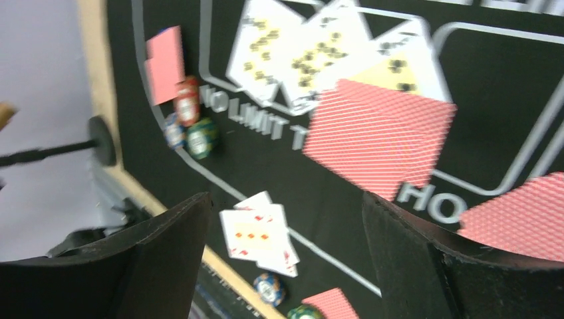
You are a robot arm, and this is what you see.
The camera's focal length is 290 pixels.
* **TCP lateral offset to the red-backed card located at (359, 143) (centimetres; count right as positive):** 6
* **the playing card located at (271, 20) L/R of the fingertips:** left
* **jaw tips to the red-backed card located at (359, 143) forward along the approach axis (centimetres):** 9
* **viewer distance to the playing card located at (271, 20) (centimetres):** 25
